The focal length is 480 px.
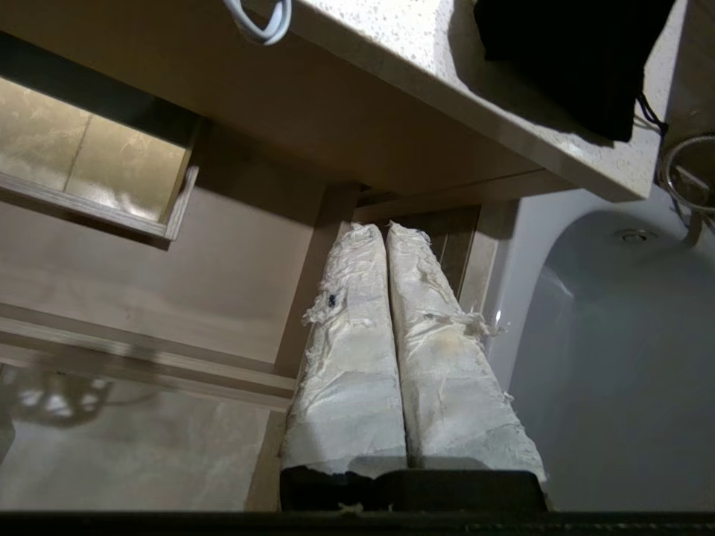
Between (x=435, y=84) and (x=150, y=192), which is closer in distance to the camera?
(x=435, y=84)

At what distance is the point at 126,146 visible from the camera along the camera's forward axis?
794 mm

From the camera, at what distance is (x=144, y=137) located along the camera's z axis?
0.804 m

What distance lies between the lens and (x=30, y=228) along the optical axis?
0.718 meters

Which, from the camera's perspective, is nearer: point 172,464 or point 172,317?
point 172,317

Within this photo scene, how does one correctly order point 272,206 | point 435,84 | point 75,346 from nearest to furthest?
point 435,84 → point 75,346 → point 272,206

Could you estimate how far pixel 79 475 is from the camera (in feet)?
3.180

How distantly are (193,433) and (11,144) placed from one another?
2.267ft

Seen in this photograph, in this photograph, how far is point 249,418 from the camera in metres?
1.129

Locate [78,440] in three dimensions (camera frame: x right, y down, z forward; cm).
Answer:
(-57.9, 35.9, 96.9)

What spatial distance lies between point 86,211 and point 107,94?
206 millimetres

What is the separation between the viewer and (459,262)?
2.385ft

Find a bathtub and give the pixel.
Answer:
(637, 356)

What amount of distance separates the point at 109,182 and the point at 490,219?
2.018 ft

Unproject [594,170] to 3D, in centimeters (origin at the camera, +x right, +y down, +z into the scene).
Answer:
(22.8, -9.3, 46.5)

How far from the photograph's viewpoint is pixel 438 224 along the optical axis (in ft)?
2.571

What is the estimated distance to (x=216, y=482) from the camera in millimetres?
1097

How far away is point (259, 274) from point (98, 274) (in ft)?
0.885
